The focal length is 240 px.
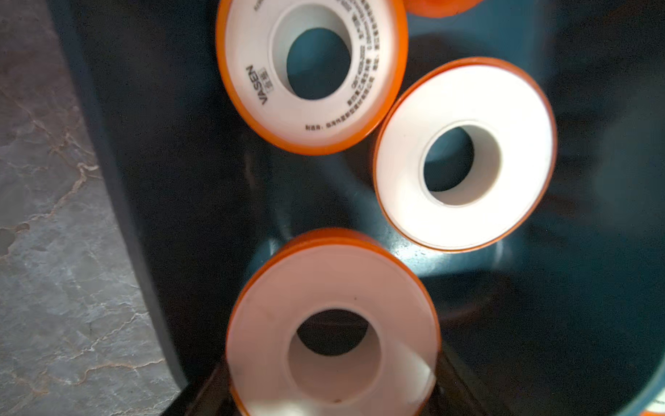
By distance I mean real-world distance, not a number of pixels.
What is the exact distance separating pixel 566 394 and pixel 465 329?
45 mm

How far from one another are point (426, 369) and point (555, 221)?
8.1 centimetres

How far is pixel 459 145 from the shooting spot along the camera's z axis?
0.118 meters

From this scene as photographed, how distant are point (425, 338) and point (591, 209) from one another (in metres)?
0.077

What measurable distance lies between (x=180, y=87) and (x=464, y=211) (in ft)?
0.389

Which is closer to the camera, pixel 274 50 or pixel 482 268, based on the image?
pixel 274 50

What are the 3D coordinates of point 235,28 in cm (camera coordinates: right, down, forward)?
(-3.6, -6.2, 9.0)

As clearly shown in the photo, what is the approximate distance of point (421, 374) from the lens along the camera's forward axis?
0.076 meters

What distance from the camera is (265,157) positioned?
0.124 metres

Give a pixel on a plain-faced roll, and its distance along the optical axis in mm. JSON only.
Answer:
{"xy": [464, 154], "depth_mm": 118}

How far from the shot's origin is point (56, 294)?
16.1cm

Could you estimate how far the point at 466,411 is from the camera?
66 millimetres

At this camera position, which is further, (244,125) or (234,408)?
(244,125)

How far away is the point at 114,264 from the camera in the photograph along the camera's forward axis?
15.3 centimetres

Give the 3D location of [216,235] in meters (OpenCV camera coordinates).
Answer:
(-0.051, 0.011, 0.107)

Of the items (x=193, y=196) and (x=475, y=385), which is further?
(x=193, y=196)

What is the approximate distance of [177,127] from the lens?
87 mm

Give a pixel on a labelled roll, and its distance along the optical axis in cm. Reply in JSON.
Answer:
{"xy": [312, 68], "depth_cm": 11.3}

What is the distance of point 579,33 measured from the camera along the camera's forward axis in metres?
0.090
